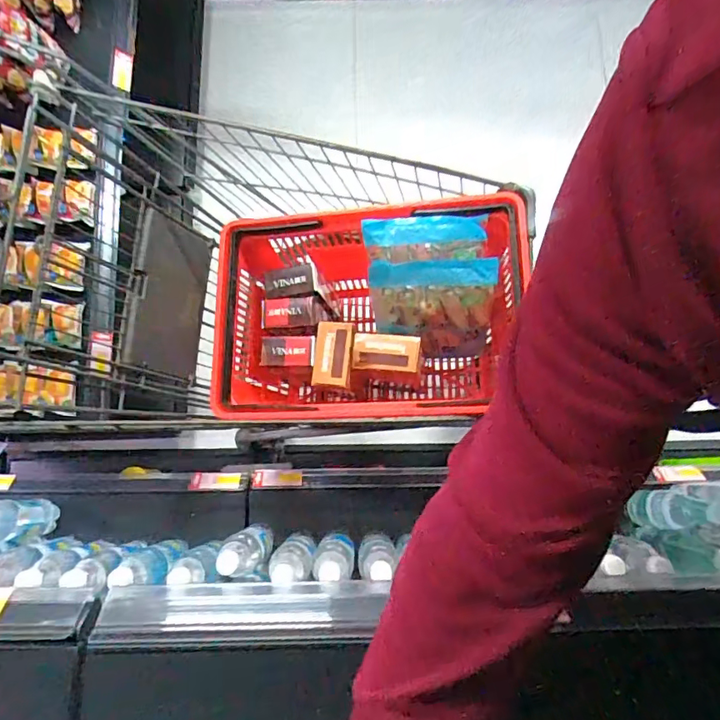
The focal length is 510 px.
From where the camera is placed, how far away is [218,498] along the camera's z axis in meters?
0.974

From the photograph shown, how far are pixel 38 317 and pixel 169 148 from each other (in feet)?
1.551

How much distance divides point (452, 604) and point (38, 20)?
1.344 metres

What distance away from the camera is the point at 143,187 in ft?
2.589

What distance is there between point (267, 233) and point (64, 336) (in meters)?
0.513

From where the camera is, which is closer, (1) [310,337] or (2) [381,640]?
(2) [381,640]

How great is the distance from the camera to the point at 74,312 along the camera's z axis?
1.049 metres

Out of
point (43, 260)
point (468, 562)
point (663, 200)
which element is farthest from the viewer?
point (43, 260)

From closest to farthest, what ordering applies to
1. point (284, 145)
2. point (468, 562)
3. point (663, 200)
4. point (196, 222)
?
point (663, 200) → point (468, 562) → point (284, 145) → point (196, 222)

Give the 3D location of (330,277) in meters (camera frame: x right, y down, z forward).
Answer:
(-0.057, -0.159, 0.972)

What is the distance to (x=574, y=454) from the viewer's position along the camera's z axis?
24.1 centimetres

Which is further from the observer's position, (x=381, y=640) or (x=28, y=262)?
(x=28, y=262)

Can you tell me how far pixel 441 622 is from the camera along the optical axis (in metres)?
0.297

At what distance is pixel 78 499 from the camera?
38.12 inches

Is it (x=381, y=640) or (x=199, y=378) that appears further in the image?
(x=199, y=378)

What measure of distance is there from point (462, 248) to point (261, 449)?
30.75 inches

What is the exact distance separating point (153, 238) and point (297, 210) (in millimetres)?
275

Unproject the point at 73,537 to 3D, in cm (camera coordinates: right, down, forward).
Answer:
(-53.7, 33.2, 94.4)

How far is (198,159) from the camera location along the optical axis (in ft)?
2.773

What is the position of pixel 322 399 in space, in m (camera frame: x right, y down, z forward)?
(-0.075, 0.079, 1.015)

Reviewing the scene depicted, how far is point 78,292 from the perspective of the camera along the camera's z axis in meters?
1.044

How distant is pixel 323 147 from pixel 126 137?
0.315 metres

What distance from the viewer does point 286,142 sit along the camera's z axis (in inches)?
30.19
